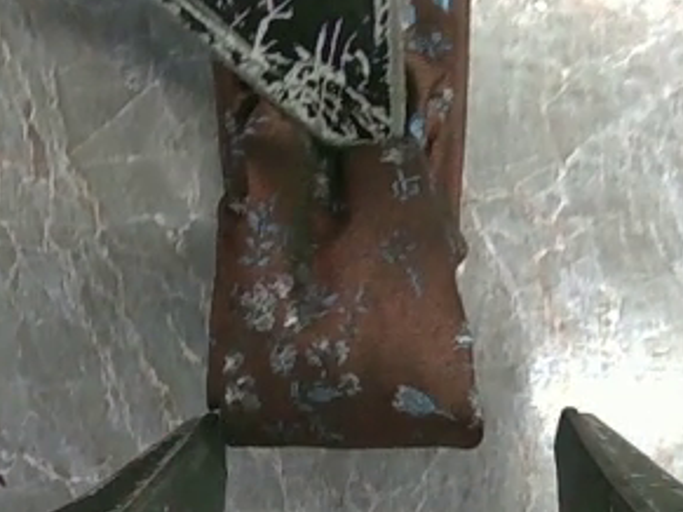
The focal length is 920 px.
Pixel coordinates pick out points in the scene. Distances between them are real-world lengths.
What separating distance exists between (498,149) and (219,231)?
0.051m

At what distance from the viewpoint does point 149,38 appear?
161mm

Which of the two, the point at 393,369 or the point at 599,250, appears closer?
the point at 393,369

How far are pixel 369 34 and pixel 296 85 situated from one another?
1.3cm

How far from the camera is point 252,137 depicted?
0.149 meters

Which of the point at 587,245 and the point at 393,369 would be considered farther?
the point at 587,245

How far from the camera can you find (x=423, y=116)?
15.2 centimetres

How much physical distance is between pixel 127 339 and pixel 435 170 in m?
0.063

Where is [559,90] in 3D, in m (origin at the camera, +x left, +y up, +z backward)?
(-0.038, 0.029, -0.162)

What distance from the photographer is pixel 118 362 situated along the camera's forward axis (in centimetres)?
16.8

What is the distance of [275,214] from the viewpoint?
147mm

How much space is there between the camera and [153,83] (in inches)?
6.38

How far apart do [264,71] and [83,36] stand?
42 mm

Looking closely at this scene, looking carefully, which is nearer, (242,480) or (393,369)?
(393,369)

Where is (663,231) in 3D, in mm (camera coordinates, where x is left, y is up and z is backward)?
(-58, 4, -164)

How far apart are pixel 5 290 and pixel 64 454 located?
1.24 inches

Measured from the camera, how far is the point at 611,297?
166mm

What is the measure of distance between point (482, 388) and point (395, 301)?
1.40 inches

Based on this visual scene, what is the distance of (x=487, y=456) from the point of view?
0.556 feet

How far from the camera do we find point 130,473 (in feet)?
0.384

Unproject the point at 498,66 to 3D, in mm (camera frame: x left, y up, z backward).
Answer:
(-28, 33, -162)
